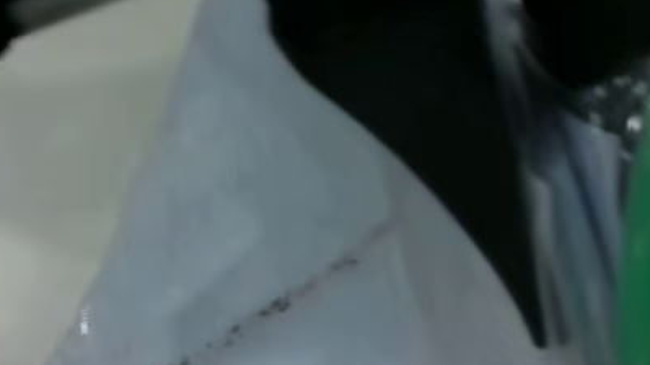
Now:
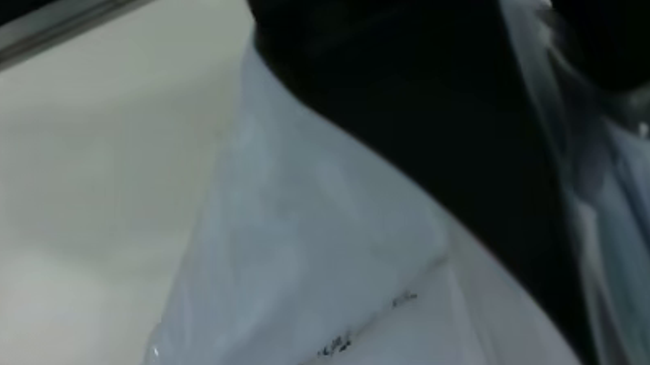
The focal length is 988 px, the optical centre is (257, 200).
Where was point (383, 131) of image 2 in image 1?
moved
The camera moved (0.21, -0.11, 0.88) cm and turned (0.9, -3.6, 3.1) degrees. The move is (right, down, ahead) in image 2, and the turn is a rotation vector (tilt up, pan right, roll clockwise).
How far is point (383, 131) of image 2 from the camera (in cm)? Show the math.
In image 1: it moved, so can't triangulate
Depth by eye ≈ 11.6 cm
